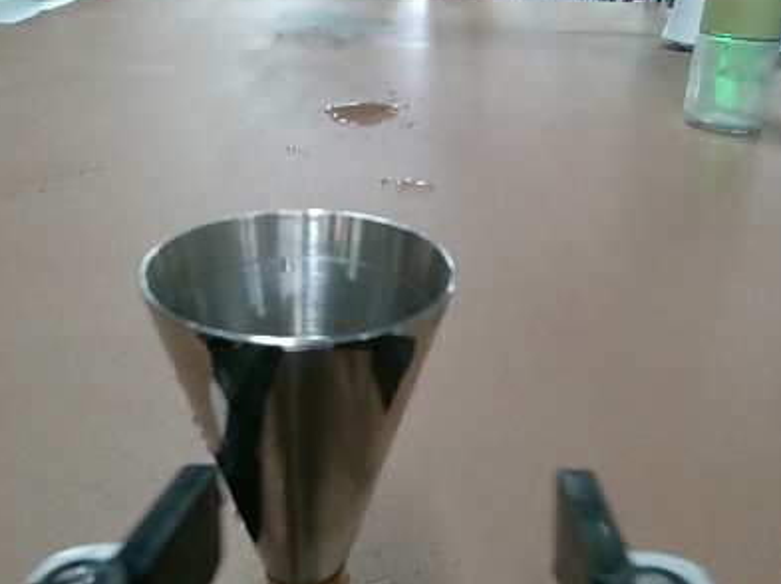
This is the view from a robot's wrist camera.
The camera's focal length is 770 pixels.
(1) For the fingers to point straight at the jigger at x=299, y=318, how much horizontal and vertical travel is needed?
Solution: Translate 0.6 inches left and 1.9 inches up.
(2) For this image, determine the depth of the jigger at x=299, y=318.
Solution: That's 5.5 inches.
